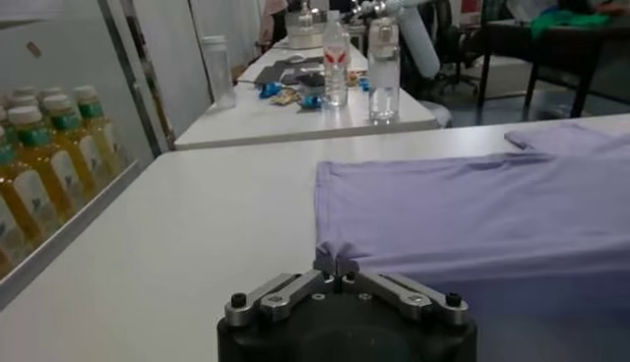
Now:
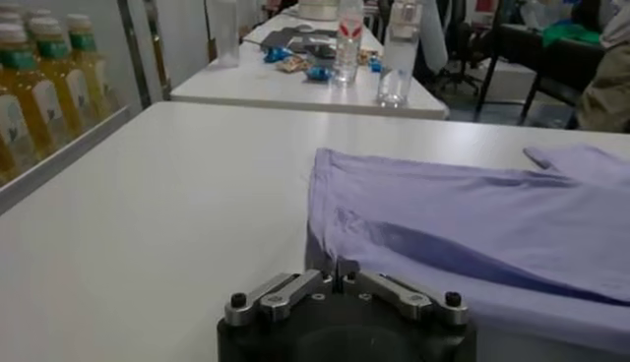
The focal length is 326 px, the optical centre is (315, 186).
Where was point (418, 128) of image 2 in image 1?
[412, 140]
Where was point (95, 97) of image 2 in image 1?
[107, 157]
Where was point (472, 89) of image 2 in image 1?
[471, 87]
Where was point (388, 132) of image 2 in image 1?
[382, 148]
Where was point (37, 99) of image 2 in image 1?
[55, 169]
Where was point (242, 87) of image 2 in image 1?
[240, 126]
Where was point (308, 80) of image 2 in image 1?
[302, 109]
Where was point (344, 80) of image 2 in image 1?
[336, 104]
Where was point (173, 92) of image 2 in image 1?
[177, 142]
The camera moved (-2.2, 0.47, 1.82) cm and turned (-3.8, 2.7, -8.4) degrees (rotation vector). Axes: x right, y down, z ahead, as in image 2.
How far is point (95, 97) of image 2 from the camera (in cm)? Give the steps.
Same point in image 1: (107, 157)
Lens distortion: small
Without the rotation = (107, 157) rotated by (3.8, -2.7, 8.4) degrees = (91, 101)
Parallax in x = 91 − 95 = -4 px, too small to triangulate
Depth ≈ 65.4 cm
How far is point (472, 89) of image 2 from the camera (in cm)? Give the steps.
Same point in image 1: (471, 87)
Lens distortion: small
Without the rotation = (471, 87) rotated by (3.8, -2.7, 8.4) degrees = (470, 88)
Parallax in x = 470 − 472 = -2 px, too small to triangulate
Depth ≈ 371.3 cm
